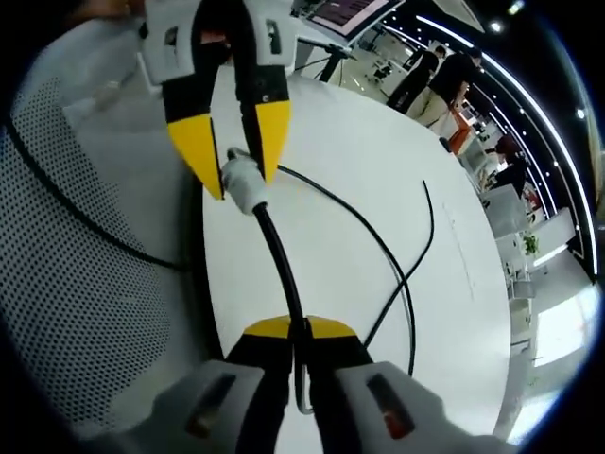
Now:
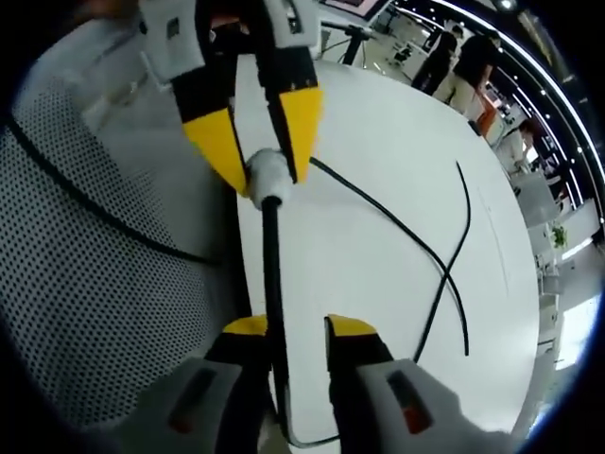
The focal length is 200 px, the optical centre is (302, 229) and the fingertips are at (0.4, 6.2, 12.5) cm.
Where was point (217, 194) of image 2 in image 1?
[184, 201]
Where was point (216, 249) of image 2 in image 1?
[179, 255]
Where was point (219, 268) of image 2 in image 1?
[184, 272]
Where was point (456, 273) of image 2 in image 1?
[414, 281]
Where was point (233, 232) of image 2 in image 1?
[196, 238]
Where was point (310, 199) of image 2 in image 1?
[278, 203]
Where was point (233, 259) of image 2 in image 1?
[195, 265]
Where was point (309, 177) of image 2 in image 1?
[275, 183]
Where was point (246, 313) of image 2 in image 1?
[209, 317]
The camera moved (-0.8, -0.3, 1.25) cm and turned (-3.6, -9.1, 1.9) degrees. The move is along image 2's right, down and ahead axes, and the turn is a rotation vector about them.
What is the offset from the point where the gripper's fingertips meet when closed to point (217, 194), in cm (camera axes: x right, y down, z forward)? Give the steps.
Match in image 1: (184, 201)
Lens distortion: too large to triangulate
Depth by eye ≈ 21.4 cm
Right of the camera ≈ -9.8 cm
Down from the camera ≈ -4.1 cm
Offset = (right, down, depth) − fingertips = (-9.8, -4.1, 21.4) − (0.4, 6.2, 12.5) = (-10.2, -10.3, 8.9) cm
Is that point where the fingertips would close? no
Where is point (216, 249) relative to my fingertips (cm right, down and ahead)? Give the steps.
Match in image 1: (179, 255)
Lens distortion: too large to triangulate
Depth by eye ≈ 19.1 cm
Right of the camera ≈ -8.8 cm
Down from the camera ≈ 2.0 cm
Offset = (right, down, depth) − fingertips = (-8.8, 2.0, 19.1) − (0.4, 6.2, 12.5) = (-9.2, -4.2, 6.6) cm
Is that point where the fingertips would close? no
